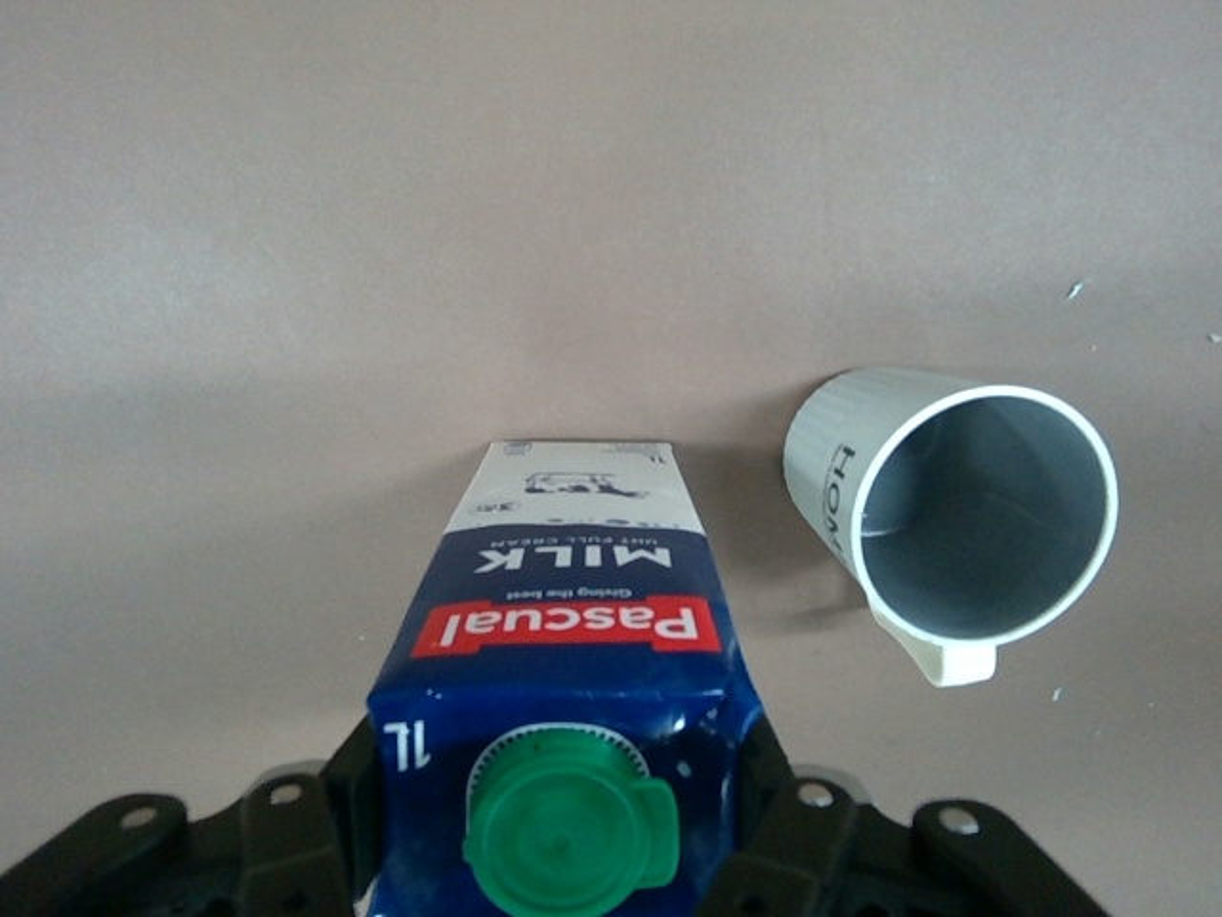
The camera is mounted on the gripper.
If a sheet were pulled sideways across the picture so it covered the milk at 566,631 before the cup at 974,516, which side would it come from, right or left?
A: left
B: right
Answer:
A
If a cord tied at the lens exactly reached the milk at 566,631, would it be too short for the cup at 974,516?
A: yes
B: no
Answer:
A
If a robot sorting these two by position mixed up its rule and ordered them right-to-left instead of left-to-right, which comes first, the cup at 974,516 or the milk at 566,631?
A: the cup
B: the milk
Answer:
A
